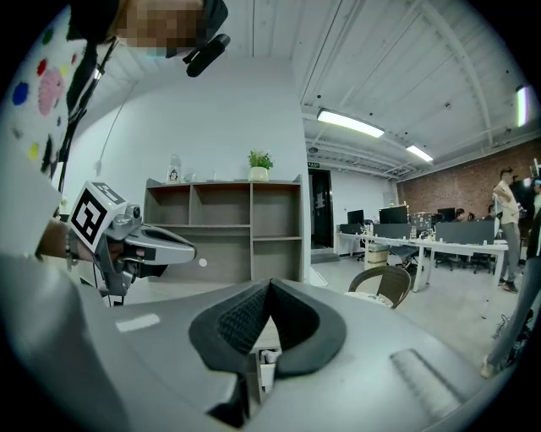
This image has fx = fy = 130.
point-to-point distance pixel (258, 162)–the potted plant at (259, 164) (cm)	1.3
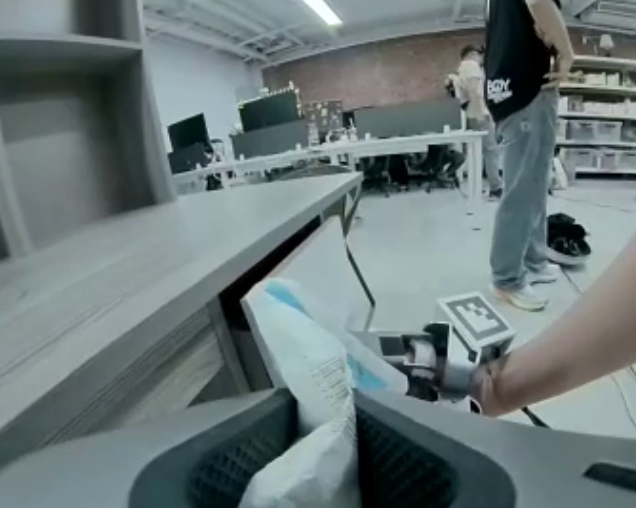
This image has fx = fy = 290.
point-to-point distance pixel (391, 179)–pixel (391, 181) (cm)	2.9
